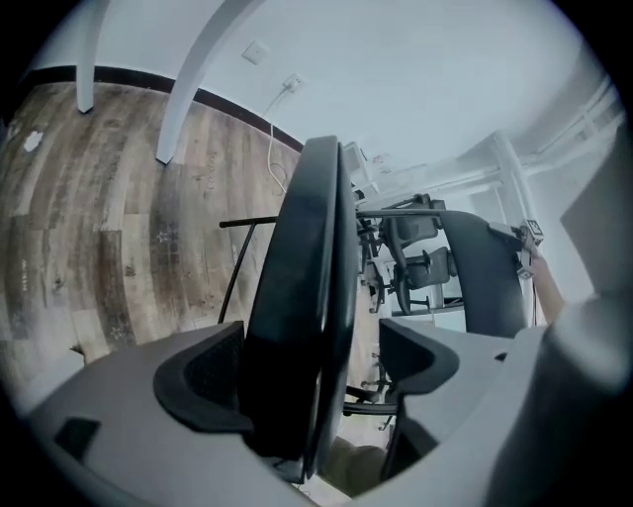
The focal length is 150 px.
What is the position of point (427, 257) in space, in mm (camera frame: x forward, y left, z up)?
(1217, -1072, -67)

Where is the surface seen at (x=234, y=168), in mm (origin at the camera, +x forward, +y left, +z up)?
(632, 391, 404)

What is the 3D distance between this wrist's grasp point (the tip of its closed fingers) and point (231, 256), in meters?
0.576

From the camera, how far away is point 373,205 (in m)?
1.999

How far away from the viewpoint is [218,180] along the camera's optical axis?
557mm

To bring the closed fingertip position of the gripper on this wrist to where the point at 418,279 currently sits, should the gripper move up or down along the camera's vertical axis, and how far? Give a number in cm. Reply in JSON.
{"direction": "down", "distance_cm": 31.1}

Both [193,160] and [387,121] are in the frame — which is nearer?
[193,160]

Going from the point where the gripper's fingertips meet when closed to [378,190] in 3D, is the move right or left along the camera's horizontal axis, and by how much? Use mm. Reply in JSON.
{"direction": "right", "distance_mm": 591}

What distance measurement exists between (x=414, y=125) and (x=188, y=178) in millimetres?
1594

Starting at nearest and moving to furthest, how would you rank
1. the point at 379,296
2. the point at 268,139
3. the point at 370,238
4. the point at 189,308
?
the point at 189,308
the point at 268,139
the point at 370,238
the point at 379,296

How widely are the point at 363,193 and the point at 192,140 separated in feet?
7.214

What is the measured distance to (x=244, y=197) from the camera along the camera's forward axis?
660 mm

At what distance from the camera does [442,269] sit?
1525 millimetres

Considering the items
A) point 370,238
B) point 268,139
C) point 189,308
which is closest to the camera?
point 189,308

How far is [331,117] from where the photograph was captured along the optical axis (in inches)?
31.85

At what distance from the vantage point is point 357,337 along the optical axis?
1326 mm

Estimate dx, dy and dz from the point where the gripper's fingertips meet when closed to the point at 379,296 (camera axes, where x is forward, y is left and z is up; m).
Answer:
(1.636, -0.806, -0.521)

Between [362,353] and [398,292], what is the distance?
0.740 metres

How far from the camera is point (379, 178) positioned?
1007 mm

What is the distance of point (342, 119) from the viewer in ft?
2.738

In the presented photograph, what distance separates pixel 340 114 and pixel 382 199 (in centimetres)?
137.0

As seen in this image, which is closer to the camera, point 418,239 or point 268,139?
point 268,139

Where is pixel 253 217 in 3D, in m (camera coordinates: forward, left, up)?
(0.687, 0.294, 0.163)

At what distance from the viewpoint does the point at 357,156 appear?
108.4 cm

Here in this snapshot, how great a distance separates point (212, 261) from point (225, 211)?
22.2cm

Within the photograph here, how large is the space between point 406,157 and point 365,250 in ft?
3.811

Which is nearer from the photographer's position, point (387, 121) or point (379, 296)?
point (387, 121)
